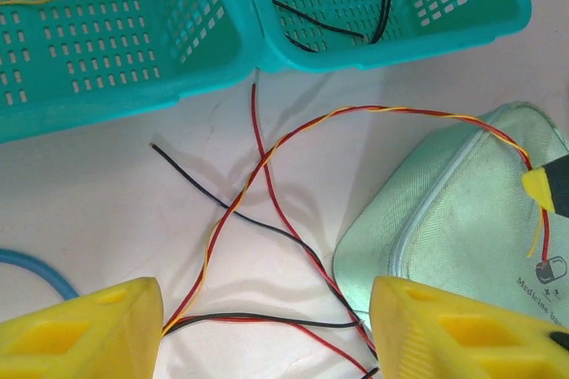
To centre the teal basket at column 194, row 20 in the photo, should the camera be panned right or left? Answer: left
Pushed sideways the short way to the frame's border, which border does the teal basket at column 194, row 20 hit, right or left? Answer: left
